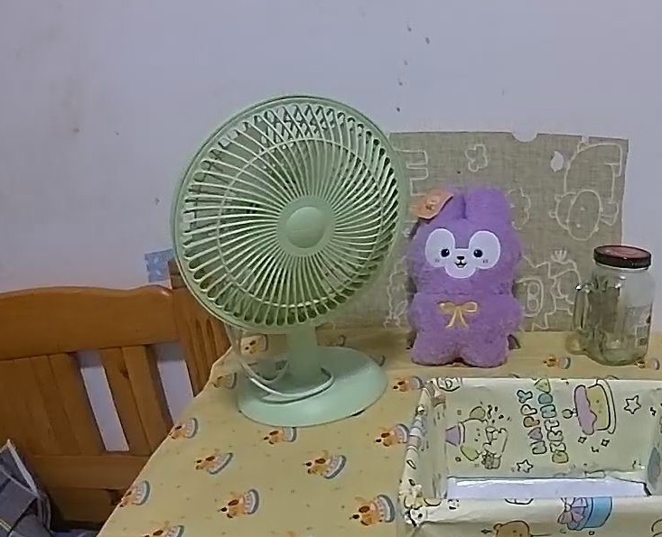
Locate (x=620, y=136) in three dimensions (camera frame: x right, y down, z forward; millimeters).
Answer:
(364, -193, 656)

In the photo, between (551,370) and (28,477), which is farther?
(28,477)

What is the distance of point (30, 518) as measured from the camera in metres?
0.809

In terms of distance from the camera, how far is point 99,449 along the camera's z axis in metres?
0.912

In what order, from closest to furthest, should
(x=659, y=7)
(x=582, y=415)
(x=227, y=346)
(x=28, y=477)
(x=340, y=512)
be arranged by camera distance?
(x=582, y=415)
(x=340, y=512)
(x=659, y=7)
(x=227, y=346)
(x=28, y=477)

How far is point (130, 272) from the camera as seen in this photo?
830mm

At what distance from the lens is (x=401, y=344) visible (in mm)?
735

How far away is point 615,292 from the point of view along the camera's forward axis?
0.595 metres

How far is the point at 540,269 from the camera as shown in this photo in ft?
2.358

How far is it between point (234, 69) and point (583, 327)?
22.79 inches

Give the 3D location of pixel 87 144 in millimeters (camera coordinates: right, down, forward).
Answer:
(-385, -207, 796)

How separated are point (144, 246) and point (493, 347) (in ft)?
1.729

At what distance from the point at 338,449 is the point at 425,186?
373 mm

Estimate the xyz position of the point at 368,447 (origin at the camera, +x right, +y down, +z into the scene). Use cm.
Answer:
(3.2, 16.7, 50.5)

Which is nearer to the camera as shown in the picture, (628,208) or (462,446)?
(462,446)

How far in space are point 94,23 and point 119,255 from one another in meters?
0.369

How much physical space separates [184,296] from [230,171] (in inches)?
14.55

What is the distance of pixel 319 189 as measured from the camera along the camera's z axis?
18.95 inches

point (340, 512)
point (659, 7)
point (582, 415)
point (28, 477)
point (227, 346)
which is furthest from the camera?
point (28, 477)

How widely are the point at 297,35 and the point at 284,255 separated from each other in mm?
385

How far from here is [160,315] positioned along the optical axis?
0.805 meters

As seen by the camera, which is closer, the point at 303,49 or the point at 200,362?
the point at 303,49

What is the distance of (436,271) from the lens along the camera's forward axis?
659mm
